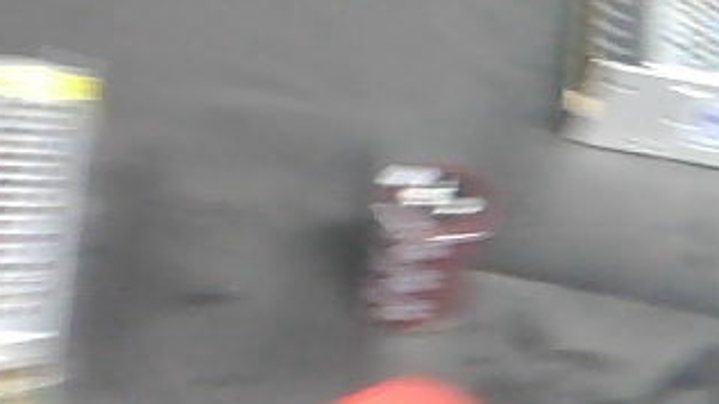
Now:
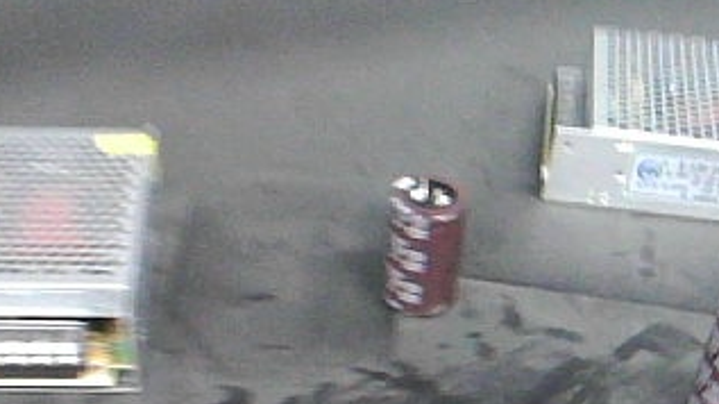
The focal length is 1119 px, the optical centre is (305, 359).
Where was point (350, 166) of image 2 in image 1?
[330, 82]
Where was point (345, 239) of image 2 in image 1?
[324, 203]
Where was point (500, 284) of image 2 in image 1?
[515, 280]
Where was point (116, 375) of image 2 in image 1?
out of view
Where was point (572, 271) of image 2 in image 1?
[605, 259]
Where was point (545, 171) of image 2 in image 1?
[578, 100]
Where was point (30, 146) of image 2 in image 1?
out of view
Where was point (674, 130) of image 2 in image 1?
out of view
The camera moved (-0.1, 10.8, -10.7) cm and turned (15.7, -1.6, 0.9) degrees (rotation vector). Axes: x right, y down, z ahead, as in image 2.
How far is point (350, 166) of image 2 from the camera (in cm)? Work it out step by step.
Match in image 1: (330, 82)
Lens distortion: small
Corrected for the turn = (330, 82) rotated by (-15.7, 1.6, -0.9) degrees = (358, 393)
Disparity in y = 393 - 166 = 227 px
Pixels from centre = 393 - 359 = 34 px
Depth = (focal length * move down - pixels from centre * move ahead) / disparity = (1119 * 10.8 - 34 * (-10.7)) / 227 = (12085.2 - (-363.8)) / 227 = 12449 / 227 = 54.8 cm
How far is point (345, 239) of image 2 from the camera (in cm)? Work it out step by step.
Match in image 1: (324, 203)
Lens distortion: small
Corrected for the turn = (324, 203) rotated by (-15.7, 1.6, -0.9) degrees = (355, 511)
Disparity in y = 511 - 239 = 272 px
Pixels from centre = 511 - 359 = 152 px
Depth = (focal length * move down - pixels from centre * move ahead) / disparity = (1119 * 10.8 - 152 * (-10.7)) / 272 = (12085.2 - (-1626.4)) / 272 = 13711.6 / 272 = 50.4 cm
